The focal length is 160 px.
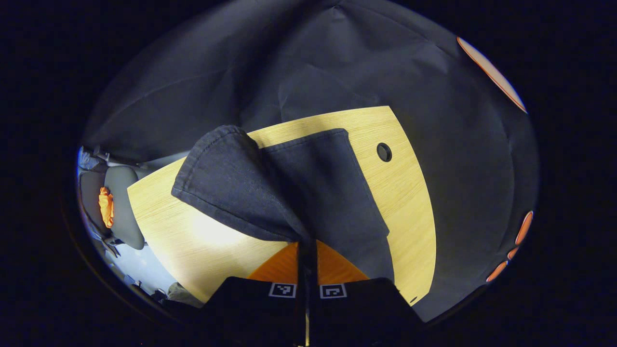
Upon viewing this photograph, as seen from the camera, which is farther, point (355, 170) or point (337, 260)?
point (355, 170)

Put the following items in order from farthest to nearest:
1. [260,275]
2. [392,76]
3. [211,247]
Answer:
[392,76]
[211,247]
[260,275]

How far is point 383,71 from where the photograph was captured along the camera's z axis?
345 mm

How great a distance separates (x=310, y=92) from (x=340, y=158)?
1.519 ft

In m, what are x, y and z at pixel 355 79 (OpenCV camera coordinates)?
(0.178, -0.416, 0.454)

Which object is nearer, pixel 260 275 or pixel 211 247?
pixel 260 275

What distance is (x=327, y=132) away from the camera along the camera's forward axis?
14.48 inches

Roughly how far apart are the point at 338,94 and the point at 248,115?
1.676ft

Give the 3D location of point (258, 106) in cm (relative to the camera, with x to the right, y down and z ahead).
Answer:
(-26.9, -42.3, 71.2)

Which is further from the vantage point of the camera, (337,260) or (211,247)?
(211,247)

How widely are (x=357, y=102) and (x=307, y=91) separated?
23.8cm

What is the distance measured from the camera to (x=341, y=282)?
2.85 inches

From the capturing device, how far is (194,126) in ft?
1.79

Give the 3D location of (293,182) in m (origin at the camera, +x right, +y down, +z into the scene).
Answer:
(-0.033, 0.013, 0.324)

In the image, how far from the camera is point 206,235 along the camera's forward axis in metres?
0.25

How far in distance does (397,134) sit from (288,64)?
534 mm

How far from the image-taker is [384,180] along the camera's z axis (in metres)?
0.39

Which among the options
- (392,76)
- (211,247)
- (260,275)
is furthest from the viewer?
(392,76)

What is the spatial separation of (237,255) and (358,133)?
45.6 centimetres

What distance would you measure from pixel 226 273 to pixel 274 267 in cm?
27.0

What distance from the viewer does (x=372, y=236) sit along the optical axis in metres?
0.34

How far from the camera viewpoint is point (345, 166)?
364mm

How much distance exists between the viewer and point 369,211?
35.6 centimetres
